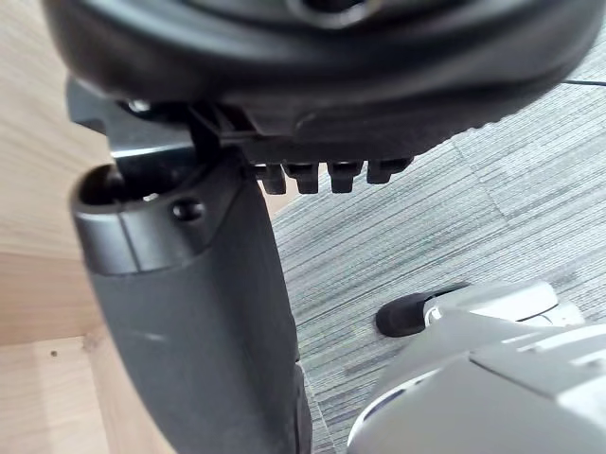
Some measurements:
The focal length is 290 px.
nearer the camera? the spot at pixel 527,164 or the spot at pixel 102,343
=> the spot at pixel 527,164
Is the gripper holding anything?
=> No, nothing appears to be held by the gripper.
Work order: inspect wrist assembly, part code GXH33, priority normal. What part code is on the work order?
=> GXH33
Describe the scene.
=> A black mechanical part with a row of short, blocky teeth fills the top and left of the view. Below it is a grey textured floor, with a white and black machine part at the lower right. Light wooden surfaces are visible along the left side.
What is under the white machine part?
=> Grey striped carpet
